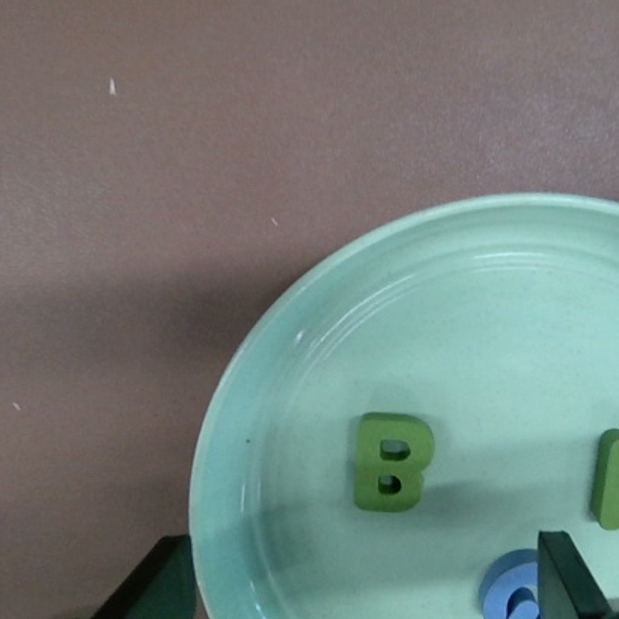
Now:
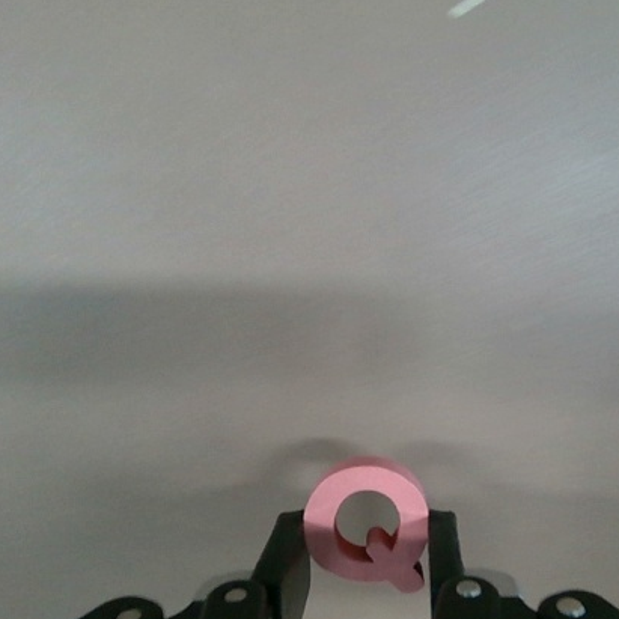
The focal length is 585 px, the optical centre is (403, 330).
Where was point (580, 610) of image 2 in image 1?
on the gripper
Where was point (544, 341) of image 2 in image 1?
[25, 424]
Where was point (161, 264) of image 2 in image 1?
out of view
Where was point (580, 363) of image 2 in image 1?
[64, 438]
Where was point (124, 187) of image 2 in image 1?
out of view
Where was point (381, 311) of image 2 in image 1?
out of view
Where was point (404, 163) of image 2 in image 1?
out of view
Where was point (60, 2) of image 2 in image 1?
out of view
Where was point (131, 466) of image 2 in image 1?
out of view
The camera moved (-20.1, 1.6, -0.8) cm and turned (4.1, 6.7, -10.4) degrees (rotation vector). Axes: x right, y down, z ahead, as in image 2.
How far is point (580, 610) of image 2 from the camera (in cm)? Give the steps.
In image 1: it moves with the camera, so can't triangulate
Estimated depth ≈ 10.5 cm
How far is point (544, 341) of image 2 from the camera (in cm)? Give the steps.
In image 1: (25, 424)
Lens distortion: small
Corrected for the turn = (25, 424) rotated by (-4.1, -6.7, 10.4) degrees = (-101, 394)
Disparity in x = -101 - 544 = -645 px
Pixels from centre = -101 - 403 = -504 px
Depth = (focal length · move right - pixels from centre · move ahead) / disparity = (585 · (-20.1) - (-504) · (-0.8)) / (-645) = (-11758.5 - 403.2) / (-645) = -12161.7 / (-645) = 18.9 cm
